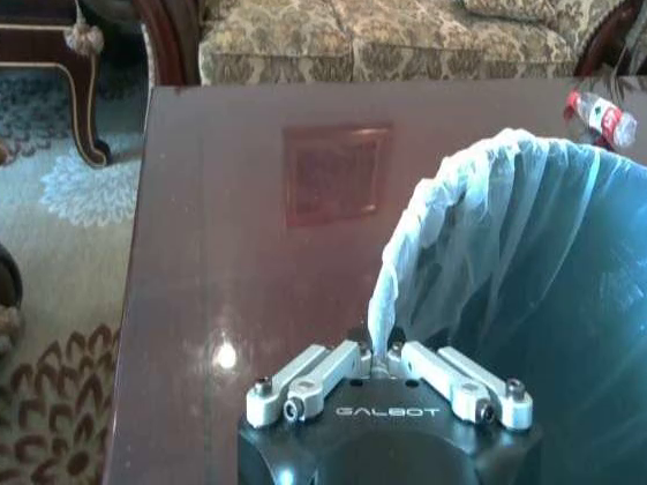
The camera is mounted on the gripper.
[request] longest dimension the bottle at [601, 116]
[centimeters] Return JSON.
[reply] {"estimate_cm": 19.7}
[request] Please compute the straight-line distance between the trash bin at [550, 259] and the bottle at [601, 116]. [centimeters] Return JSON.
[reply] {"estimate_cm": 86.9}
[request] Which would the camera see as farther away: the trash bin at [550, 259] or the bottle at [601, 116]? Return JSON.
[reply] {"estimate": "bottle"}
